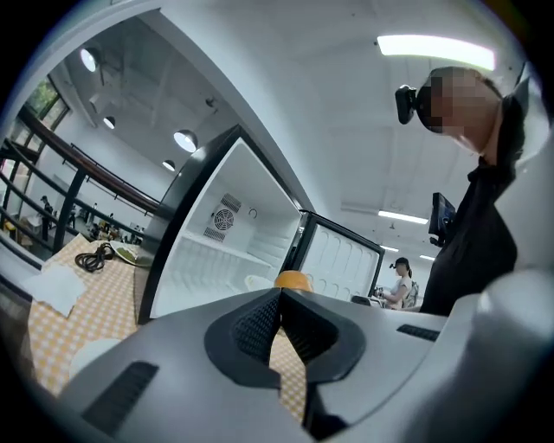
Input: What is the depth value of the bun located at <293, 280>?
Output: Estimated at 0.21 m.
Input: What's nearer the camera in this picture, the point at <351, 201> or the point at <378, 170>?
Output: The point at <378, 170> is in front.
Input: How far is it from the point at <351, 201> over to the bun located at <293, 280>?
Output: Roughly 4.33 m.
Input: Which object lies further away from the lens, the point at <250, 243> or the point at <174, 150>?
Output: Looks like the point at <174, 150>.
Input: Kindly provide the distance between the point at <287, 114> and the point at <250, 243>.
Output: It's about 1.72 m.
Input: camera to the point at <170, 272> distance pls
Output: 0.34 m, roughly.
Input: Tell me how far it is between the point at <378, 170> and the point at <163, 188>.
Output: They're about 6.34 m apart.
